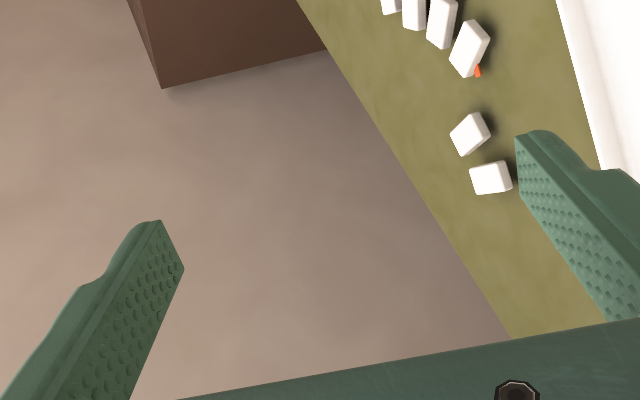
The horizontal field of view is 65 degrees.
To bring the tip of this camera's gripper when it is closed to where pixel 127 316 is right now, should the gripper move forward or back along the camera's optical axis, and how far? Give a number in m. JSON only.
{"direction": "back", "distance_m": 0.028}

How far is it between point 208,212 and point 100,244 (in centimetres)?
30.6

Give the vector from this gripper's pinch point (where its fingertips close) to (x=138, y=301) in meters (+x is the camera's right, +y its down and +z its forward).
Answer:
(-0.052, 0.024, -0.021)

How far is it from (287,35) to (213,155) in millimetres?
482

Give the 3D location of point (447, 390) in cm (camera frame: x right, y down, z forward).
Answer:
(1.5, 2.2, 5.9)

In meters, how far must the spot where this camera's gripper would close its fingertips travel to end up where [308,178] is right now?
1.434

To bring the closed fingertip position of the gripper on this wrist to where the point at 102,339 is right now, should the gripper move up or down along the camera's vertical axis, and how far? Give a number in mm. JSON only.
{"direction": "down", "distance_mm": 29}

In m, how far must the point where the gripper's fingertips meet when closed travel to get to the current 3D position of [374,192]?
1.437

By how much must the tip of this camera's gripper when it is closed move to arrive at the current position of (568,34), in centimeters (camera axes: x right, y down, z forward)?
(17.4, -12.2, 21.2)

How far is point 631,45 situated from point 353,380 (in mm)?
376

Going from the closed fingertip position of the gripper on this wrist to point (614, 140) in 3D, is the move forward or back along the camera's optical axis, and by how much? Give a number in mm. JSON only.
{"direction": "forward", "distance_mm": 222}

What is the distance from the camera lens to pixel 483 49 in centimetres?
47.0

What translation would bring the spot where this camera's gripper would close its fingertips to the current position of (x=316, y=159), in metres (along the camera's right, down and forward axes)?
(-0.016, -0.133, 1.475)

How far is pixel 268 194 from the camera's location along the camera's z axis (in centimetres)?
154.0

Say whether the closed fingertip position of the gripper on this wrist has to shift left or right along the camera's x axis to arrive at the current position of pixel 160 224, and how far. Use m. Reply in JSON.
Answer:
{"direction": "left", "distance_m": 0.054}

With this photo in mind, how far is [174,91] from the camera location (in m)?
1.724

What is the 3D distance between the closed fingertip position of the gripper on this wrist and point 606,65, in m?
0.315

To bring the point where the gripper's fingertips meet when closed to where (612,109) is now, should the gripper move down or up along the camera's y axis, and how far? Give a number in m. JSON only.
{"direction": "up", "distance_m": 0.069}

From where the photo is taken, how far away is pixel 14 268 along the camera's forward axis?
1342 mm

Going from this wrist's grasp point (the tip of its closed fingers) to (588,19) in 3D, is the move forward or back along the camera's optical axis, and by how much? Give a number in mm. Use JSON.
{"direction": "forward", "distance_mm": 216}
